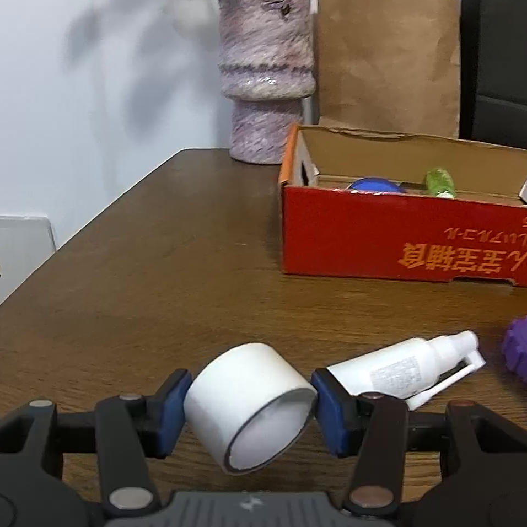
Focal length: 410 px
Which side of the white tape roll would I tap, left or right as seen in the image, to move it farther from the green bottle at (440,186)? Right
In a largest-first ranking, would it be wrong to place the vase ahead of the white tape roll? No
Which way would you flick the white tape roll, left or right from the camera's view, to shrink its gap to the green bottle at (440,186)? Right
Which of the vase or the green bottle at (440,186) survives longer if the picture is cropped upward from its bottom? The vase
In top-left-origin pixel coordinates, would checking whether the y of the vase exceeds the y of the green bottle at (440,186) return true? No
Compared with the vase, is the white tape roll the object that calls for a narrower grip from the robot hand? Yes
